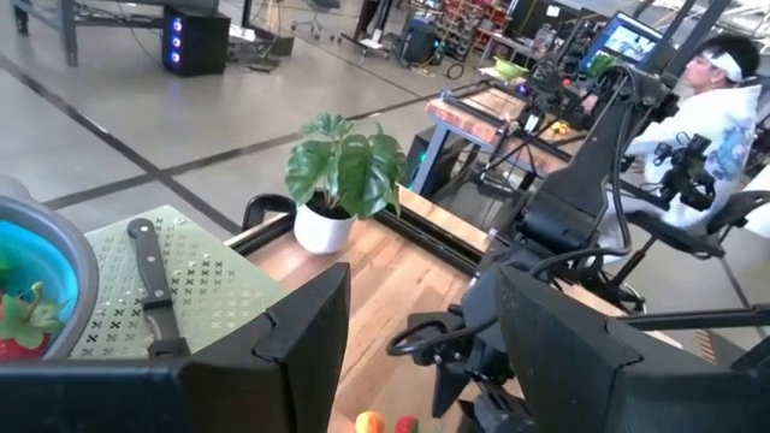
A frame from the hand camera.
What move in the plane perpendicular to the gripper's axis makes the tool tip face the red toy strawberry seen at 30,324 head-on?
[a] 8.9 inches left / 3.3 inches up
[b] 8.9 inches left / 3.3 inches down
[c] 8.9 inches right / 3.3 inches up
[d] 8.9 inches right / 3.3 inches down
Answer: [b]
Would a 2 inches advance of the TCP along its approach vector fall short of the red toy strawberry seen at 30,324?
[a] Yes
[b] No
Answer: [a]
